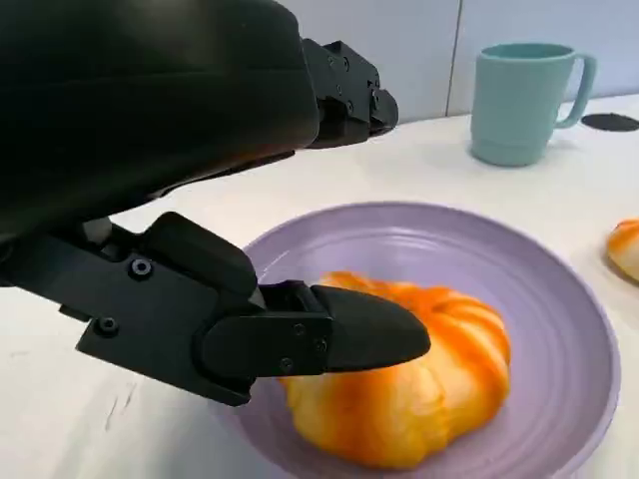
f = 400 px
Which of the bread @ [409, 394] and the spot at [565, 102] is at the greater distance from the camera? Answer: The spot at [565, 102].
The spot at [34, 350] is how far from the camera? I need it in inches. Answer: 8.6 inches.
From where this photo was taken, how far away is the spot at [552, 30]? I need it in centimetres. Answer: 39.8 centimetres.
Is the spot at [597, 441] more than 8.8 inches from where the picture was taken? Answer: No.
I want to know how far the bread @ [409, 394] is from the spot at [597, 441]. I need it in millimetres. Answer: 67 millimetres.
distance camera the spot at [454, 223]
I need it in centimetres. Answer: 25.0 centimetres.
